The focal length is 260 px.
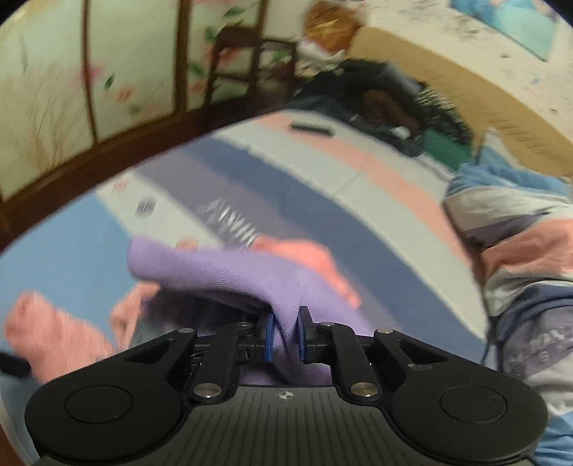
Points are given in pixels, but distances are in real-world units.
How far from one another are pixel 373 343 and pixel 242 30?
1614mm

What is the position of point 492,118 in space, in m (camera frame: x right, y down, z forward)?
(1.195, -0.768, 1.038)

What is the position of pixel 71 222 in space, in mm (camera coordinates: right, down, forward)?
(-457, -63, 431)

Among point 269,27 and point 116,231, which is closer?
point 116,231

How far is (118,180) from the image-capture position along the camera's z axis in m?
0.54

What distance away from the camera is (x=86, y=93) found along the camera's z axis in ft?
3.35

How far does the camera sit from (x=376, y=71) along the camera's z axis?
898 millimetres

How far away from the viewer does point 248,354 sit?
3.61 inches

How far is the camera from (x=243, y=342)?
93 millimetres

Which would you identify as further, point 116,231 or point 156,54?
point 156,54

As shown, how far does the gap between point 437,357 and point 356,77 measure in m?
1.19

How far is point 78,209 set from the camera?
0.46 meters

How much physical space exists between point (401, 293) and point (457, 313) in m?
0.15

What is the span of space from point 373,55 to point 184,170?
144.9 cm

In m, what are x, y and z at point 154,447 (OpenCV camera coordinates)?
(-0.025, 0.038, 0.036)

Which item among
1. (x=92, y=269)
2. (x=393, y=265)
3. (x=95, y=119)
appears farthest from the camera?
(x=95, y=119)

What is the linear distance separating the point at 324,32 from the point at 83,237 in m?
1.76

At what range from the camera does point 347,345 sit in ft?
0.27

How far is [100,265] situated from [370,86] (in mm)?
1113

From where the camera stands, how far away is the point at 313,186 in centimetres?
64.0

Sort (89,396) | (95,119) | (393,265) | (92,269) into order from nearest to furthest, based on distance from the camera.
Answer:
(89,396), (92,269), (393,265), (95,119)

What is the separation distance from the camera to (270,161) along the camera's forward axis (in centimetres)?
68.9
